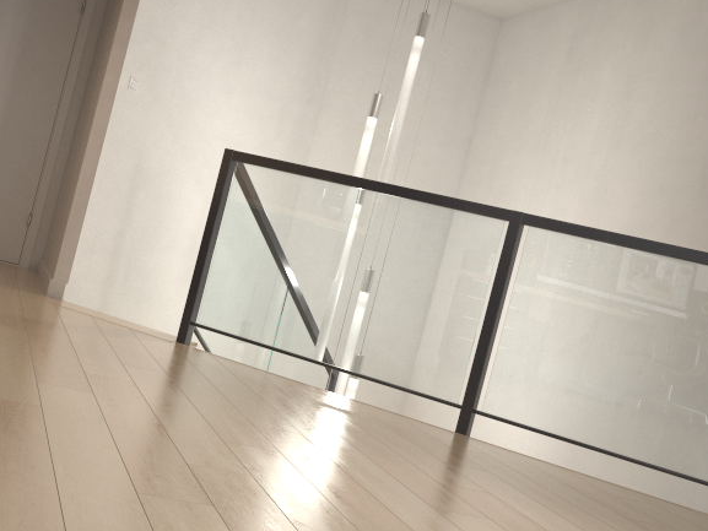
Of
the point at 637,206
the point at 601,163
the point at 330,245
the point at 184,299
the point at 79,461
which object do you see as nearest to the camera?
the point at 79,461

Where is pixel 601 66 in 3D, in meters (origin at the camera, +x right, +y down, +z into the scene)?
(1.54, -1.24, 6.82)

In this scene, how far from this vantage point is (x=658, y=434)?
4419mm

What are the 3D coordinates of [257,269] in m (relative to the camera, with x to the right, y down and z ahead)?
(-0.47, 0.02, 5.30)

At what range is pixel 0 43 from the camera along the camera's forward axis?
23.9 feet

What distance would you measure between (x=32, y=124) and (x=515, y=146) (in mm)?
3350

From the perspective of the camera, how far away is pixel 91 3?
7.45 meters

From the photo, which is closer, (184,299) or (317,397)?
(317,397)

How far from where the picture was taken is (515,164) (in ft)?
24.9

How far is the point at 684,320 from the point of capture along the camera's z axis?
4423mm

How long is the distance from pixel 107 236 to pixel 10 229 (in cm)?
153

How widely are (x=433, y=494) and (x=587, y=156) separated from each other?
391 centimetres

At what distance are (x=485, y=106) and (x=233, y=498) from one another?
20.2 ft

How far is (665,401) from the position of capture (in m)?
4.42

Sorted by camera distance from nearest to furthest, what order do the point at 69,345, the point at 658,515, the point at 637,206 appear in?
1. the point at 658,515
2. the point at 69,345
3. the point at 637,206

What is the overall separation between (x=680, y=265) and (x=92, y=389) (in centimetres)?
240

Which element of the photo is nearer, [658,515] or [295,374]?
[658,515]

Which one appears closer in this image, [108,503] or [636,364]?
[108,503]

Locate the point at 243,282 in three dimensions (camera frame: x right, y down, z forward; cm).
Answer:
(-54, 8, 533)

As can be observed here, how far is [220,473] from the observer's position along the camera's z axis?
280cm

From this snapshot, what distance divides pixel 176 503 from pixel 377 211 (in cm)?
281

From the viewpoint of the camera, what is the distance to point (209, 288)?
5.41 metres

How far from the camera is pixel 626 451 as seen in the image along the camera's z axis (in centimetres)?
447
